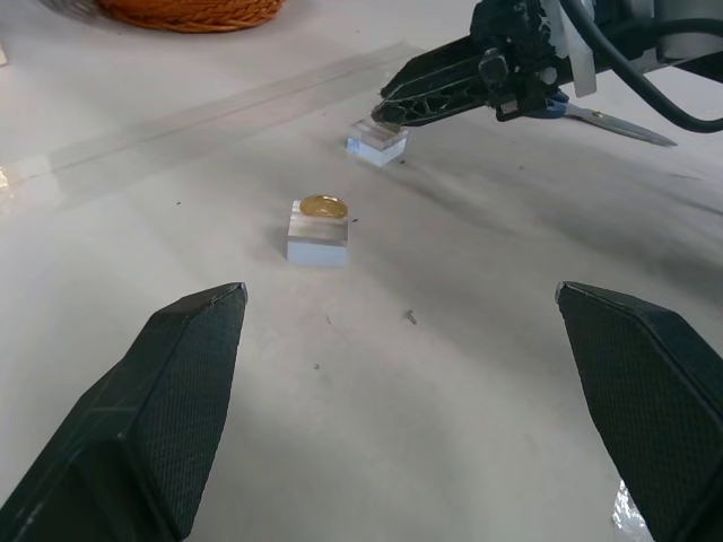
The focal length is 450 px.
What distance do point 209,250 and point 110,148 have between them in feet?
0.373

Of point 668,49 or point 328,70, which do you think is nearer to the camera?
point 668,49

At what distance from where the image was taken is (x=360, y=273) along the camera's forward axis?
8.77 inches

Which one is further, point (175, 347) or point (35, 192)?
point (35, 192)

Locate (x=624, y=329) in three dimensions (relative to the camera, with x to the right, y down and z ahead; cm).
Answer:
(4.5, 1.0, 7.7)

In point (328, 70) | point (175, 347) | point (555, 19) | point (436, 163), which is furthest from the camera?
point (328, 70)

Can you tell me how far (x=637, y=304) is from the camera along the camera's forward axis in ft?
0.261

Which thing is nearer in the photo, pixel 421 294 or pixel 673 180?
pixel 421 294

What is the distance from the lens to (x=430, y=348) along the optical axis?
195 millimetres

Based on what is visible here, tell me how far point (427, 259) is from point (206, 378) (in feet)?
0.568

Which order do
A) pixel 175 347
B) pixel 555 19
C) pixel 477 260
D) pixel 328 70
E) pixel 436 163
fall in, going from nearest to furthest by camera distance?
pixel 175 347, pixel 555 19, pixel 477 260, pixel 436 163, pixel 328 70

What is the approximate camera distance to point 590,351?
0.089 meters

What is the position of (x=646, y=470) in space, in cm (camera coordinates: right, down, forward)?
(4.5, 3.1, 7.0)

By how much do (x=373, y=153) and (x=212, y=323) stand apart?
232 mm

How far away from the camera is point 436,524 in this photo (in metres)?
0.143

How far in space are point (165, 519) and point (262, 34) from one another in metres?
0.462

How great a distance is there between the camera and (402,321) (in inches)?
8.04

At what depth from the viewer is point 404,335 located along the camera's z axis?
198 mm

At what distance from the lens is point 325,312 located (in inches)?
7.97

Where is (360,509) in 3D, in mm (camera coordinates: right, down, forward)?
(0, 76, 144)

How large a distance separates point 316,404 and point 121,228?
138 mm

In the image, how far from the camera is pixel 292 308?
201mm

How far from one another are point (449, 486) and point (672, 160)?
0.342 meters
